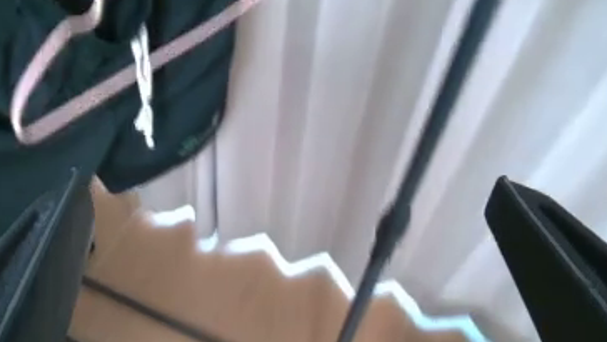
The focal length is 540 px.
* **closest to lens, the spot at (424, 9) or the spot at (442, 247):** the spot at (424, 9)
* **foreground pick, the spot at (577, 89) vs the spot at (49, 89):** the spot at (49, 89)
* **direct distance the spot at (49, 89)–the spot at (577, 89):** 31in
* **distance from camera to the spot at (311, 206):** 53in
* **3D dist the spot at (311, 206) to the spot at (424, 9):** 23in
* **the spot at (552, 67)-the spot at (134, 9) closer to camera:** the spot at (134, 9)
